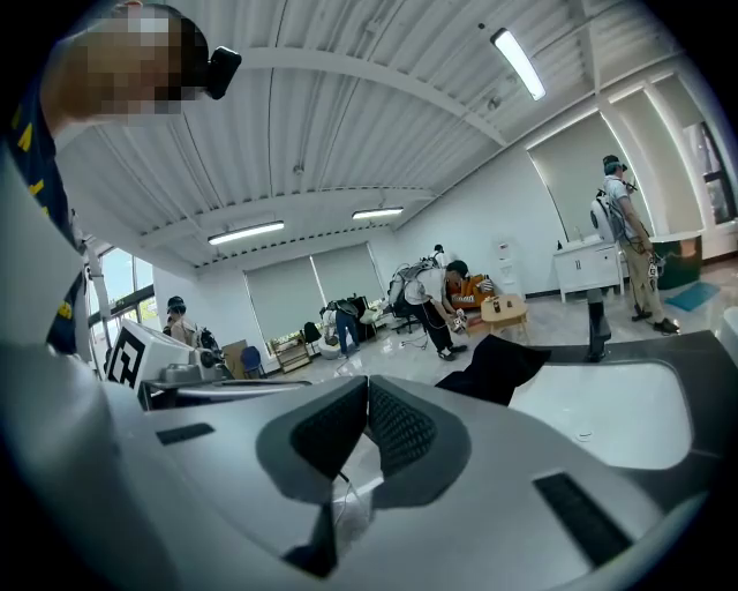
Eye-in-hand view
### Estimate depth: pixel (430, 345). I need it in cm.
260.8 cm

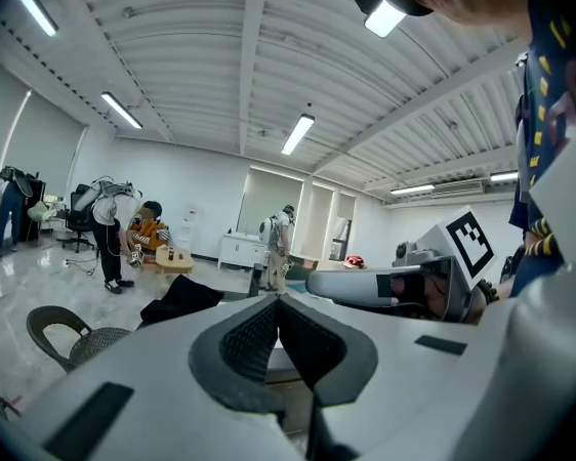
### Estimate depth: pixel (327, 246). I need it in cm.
470.1 cm

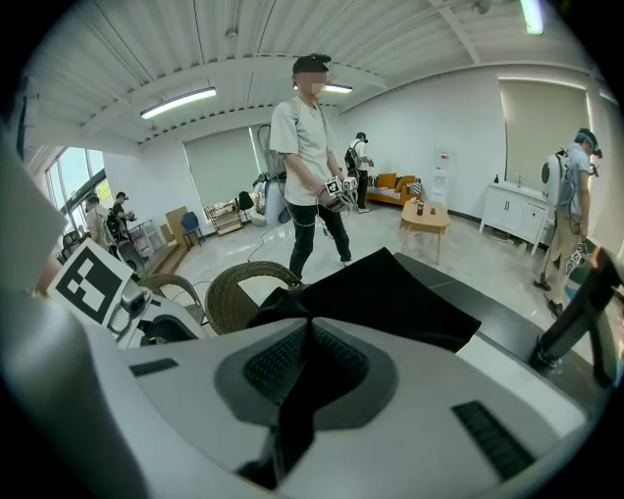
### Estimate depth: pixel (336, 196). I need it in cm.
73.8 cm

